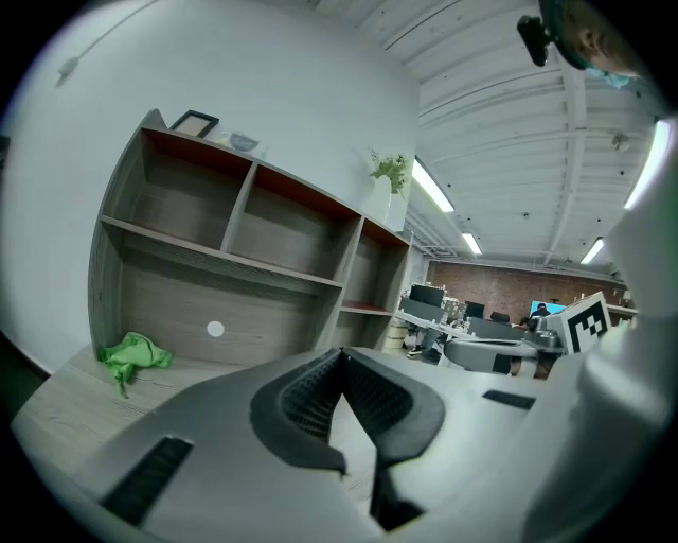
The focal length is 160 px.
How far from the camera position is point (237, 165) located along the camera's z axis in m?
0.296

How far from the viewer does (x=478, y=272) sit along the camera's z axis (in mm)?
3991

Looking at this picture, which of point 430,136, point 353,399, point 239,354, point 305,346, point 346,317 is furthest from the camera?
point 430,136

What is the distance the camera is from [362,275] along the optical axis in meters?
0.637

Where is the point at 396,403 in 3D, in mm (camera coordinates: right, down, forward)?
(25, 56, 54)

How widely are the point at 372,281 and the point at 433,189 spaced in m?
1.862

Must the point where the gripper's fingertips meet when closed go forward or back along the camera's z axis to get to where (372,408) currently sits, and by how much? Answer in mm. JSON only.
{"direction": "back", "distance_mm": 41}

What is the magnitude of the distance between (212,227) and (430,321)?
2.724 m

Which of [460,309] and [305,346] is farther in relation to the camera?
[460,309]

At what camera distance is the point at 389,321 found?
22.53 inches

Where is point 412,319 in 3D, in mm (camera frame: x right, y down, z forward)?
(1218, 779, 2420)

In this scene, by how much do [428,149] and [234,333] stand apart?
2.535 metres

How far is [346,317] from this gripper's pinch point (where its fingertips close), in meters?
0.528

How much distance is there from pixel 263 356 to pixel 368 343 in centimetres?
40.7

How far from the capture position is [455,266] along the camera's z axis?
4.614 meters

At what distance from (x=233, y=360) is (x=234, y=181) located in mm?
526

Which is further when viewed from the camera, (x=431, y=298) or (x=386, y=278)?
(x=431, y=298)

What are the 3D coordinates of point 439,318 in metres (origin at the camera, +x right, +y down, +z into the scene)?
(1.524, 0.702, 2.131)

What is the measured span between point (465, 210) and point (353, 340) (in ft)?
10.925

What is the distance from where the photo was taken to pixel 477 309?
3.492 m

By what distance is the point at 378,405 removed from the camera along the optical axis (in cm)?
6.5

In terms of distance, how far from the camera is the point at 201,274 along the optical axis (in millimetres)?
349

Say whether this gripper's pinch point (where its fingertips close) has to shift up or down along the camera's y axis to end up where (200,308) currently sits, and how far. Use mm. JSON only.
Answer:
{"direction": "down", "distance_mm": 45}

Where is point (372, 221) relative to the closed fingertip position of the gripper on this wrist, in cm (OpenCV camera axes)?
(9.5, -20.7, 35.2)

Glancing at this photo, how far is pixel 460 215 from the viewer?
2.708 m

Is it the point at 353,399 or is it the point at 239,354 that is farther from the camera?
the point at 239,354

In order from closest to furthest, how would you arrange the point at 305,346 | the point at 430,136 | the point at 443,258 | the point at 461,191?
the point at 305,346 → the point at 430,136 → the point at 461,191 → the point at 443,258
